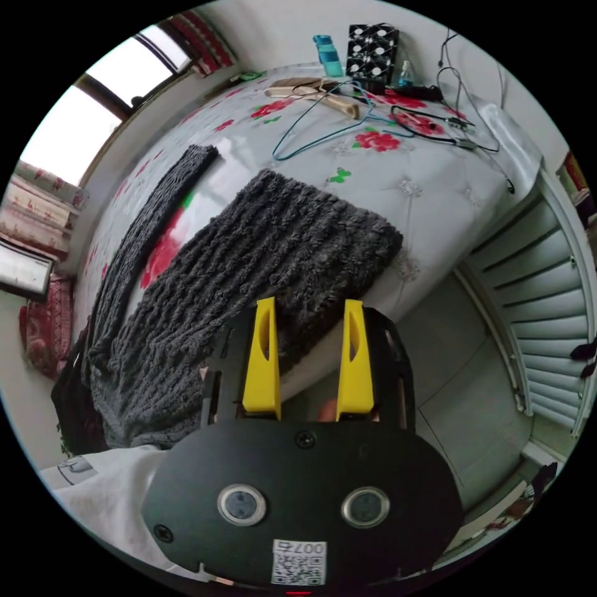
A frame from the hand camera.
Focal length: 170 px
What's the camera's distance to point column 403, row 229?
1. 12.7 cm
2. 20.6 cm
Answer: 2
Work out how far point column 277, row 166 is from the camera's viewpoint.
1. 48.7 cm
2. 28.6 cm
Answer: 2
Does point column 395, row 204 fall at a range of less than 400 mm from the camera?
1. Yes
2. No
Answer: 1
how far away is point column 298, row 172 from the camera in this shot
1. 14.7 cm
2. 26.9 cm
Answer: 2
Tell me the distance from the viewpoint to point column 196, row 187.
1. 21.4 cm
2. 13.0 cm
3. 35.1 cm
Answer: 3
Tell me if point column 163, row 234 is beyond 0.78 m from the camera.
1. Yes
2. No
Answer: 2
